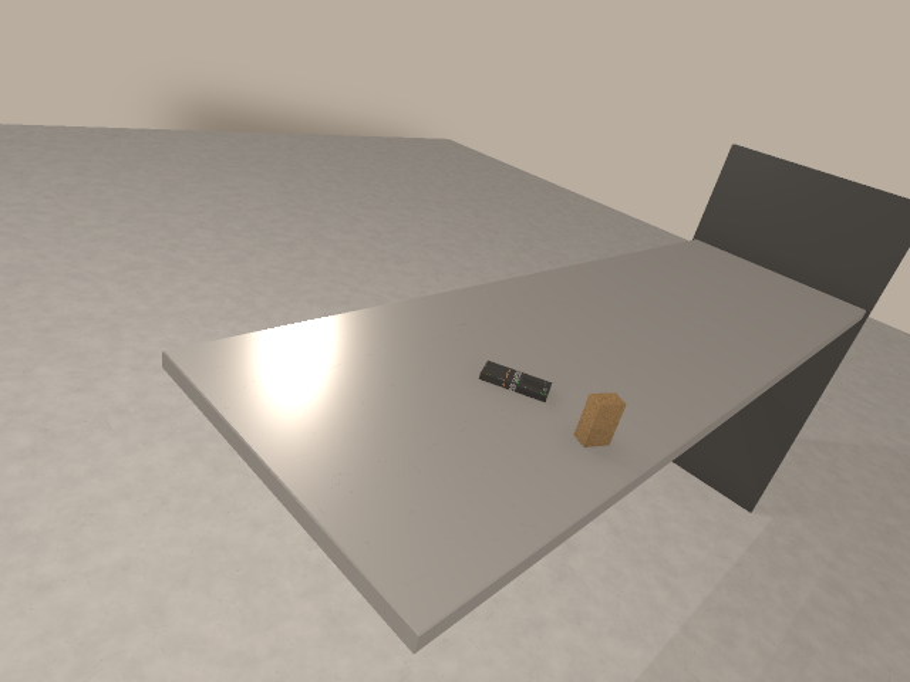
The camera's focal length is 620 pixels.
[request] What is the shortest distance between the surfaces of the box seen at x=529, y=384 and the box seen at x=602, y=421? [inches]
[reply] 3 inches
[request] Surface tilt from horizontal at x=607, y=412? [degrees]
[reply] 89 deg
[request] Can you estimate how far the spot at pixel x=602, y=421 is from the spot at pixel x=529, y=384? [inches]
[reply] 6 inches
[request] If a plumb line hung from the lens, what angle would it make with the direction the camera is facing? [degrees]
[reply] 62 deg
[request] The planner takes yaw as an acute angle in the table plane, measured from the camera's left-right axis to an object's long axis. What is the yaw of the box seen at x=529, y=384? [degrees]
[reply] 17 deg
